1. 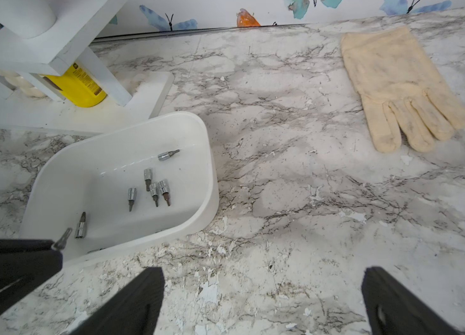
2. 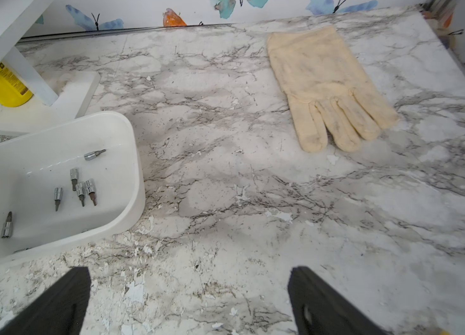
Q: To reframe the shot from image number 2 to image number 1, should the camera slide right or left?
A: left
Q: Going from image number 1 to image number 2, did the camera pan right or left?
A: right
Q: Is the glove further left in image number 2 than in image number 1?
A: yes
